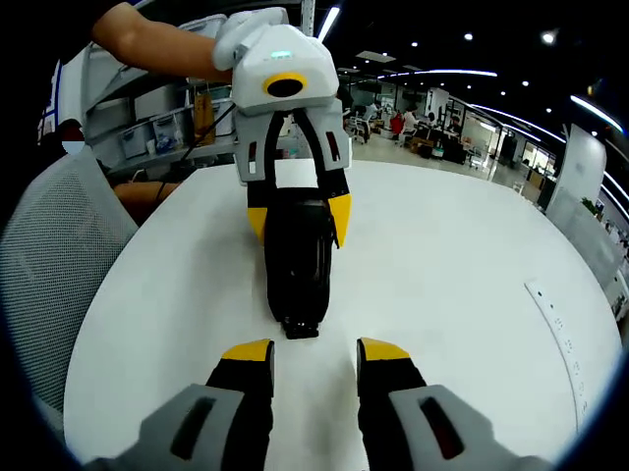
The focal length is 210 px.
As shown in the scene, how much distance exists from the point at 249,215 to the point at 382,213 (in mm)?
198

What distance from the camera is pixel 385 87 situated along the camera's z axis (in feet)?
14.33

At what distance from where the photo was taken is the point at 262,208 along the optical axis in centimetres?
16.7

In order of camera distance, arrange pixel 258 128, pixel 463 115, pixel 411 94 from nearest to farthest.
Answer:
pixel 258 128 < pixel 463 115 < pixel 411 94

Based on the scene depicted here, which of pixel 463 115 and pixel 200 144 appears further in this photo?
pixel 463 115

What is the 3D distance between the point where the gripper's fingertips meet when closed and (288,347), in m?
0.03

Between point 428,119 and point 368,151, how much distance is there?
2.34 m

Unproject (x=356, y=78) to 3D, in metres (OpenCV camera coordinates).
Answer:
(1.074, -4.646, 4.387)

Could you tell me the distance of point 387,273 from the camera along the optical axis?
0.20m

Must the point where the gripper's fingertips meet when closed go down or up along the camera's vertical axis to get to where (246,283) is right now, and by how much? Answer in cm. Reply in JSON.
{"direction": "up", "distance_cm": 2.5}

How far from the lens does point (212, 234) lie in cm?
24.1

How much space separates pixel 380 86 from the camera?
4.39 metres

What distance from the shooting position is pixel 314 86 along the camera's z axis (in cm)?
10.8

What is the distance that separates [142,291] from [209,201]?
19.7cm

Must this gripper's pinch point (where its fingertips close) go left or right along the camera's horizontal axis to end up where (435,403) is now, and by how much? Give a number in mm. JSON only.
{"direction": "right", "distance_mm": 35}

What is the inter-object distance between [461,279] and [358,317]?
5.34 inches

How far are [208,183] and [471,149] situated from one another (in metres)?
5.78

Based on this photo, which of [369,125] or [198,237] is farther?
[369,125]

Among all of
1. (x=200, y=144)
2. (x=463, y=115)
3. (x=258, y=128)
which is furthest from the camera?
(x=463, y=115)

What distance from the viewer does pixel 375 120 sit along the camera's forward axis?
4.64 meters

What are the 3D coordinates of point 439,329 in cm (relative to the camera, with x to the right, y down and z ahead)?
(10.6, 7.5, 14.7)

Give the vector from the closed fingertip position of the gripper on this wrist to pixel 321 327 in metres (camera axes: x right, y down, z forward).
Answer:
(-0.001, 0.004, 0.027)

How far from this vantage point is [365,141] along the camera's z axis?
411.7cm

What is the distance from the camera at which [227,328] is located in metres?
0.14

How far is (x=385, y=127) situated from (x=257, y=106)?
5647 millimetres

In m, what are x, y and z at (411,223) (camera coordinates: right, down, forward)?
(0.134, -0.029, 0.276)
